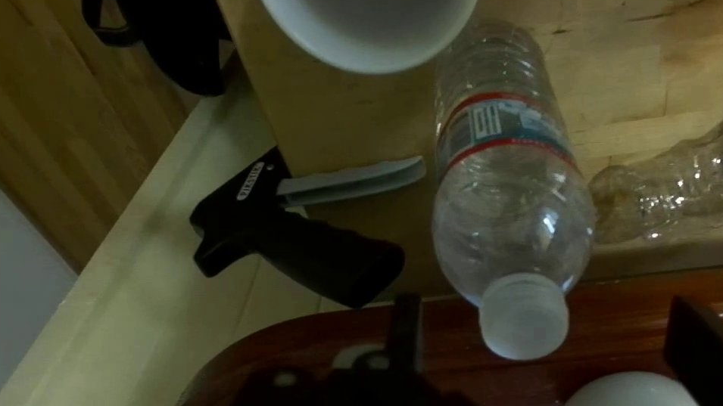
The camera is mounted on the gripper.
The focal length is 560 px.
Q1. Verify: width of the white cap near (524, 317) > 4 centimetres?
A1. No

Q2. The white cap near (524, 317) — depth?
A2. 173 millimetres

